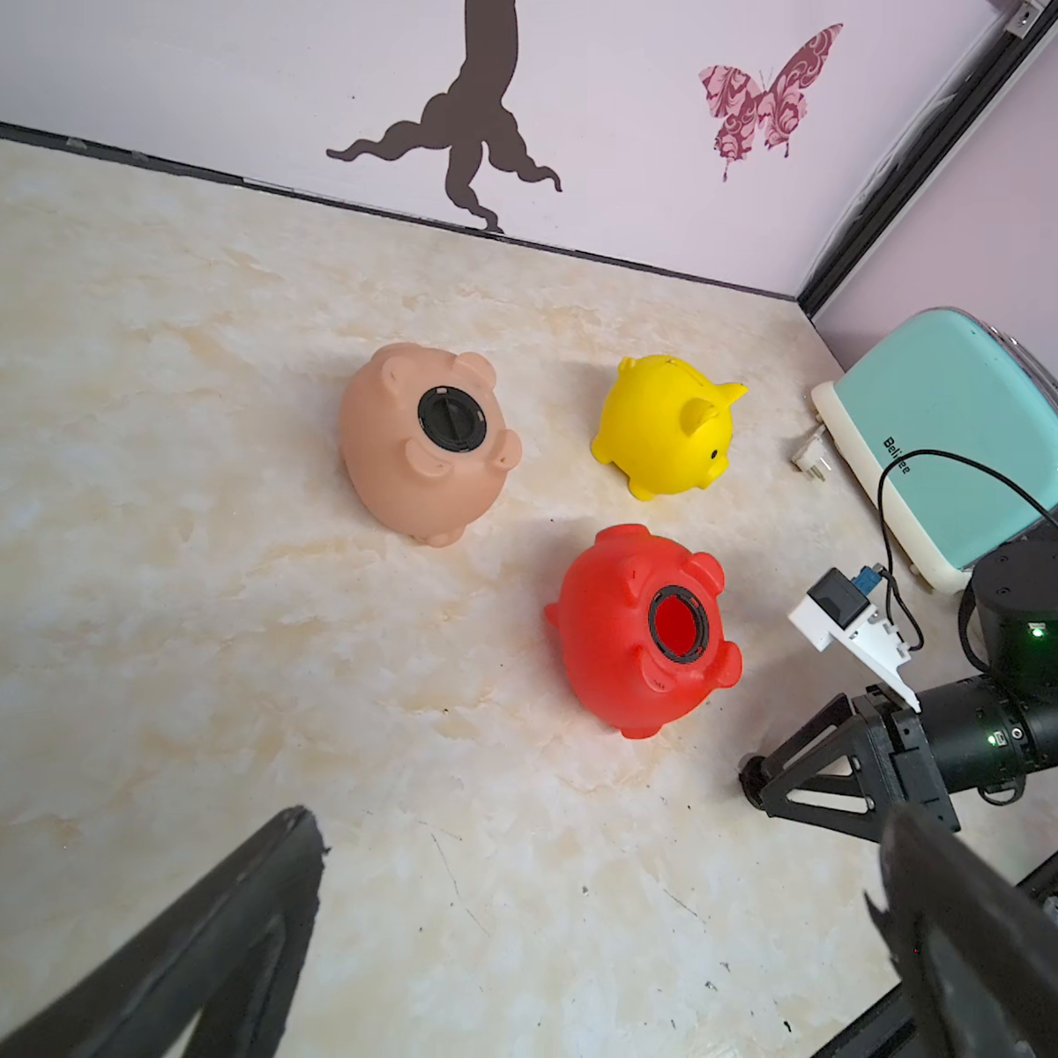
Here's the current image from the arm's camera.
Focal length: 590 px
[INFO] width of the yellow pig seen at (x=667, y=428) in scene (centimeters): 10.9
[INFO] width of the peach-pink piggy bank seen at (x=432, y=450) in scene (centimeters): 10.0
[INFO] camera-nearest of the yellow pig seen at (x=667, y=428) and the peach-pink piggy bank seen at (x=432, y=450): peach-pink piggy bank
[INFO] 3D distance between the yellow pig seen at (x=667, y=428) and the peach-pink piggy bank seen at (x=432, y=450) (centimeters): 20.4
